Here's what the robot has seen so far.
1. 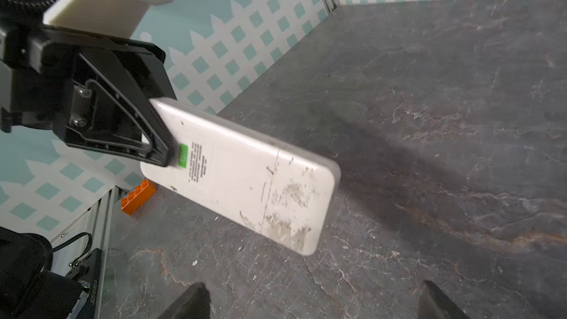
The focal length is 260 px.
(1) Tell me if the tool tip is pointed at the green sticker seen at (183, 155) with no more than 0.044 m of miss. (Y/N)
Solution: N
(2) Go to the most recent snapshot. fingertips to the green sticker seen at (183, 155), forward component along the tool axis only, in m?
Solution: about 0.091 m
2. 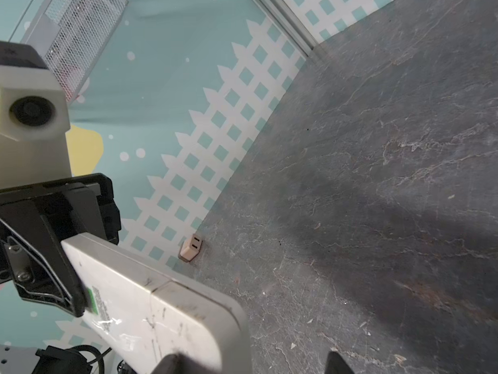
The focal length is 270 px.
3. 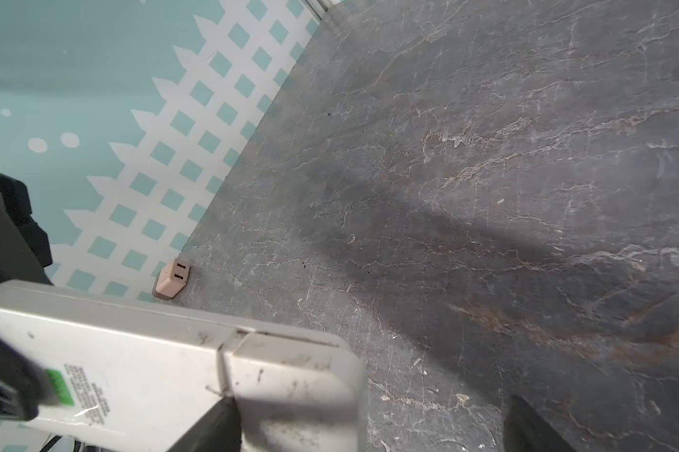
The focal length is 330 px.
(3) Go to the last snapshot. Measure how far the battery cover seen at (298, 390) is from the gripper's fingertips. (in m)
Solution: about 0.024 m
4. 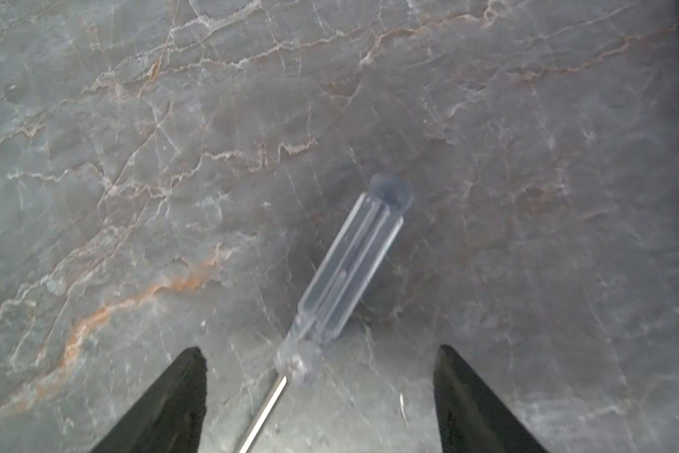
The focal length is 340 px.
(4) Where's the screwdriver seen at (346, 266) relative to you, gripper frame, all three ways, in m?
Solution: right 0.011 m, up 0.006 m, forward 0.034 m
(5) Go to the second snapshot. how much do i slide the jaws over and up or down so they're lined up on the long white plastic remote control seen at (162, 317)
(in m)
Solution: left 0.032 m, up 0.014 m
